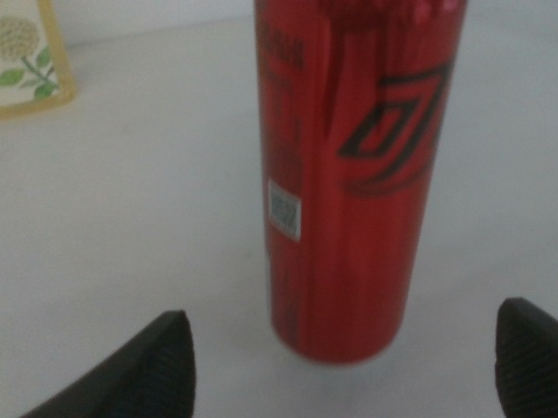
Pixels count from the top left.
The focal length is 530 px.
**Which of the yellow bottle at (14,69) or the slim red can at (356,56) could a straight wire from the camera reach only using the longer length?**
the yellow bottle

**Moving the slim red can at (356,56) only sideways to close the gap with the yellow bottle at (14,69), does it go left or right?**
left

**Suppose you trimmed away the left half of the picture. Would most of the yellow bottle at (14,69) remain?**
no

